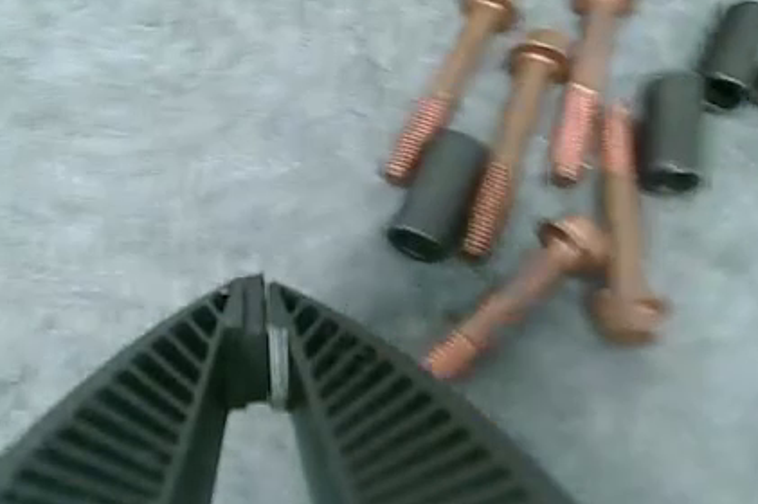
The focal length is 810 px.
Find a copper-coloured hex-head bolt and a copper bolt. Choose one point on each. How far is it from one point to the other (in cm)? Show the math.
Copper-coloured hex-head bolt: pixel (490, 0), depth ≈ 25.0 cm
Copper bolt: pixel (575, 243), depth ≈ 20.8 cm
Gap in the image plane ≈ 7.1 cm
Depth gap = 25.0 − 20.8 = 4.2 cm
Straight-line distance = √(gap in the image plane² + depth gap²) = √(7.1² + 4.2²) = 8.2 cm
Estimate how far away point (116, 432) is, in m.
0.10
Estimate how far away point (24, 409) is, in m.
0.20
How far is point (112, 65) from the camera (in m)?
0.26
